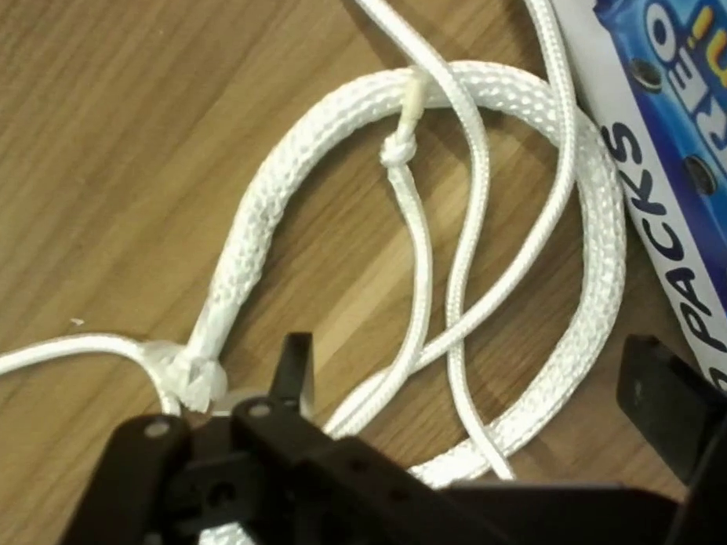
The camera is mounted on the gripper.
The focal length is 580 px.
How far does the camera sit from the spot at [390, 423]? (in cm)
~21.8 centimetres.
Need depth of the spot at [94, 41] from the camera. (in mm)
~178 millimetres.
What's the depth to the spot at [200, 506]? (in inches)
~4.4 inches.
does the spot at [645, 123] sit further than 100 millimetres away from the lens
Yep.
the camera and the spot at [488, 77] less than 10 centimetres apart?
Nope.
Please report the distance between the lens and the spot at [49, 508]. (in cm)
~20.8 centimetres.
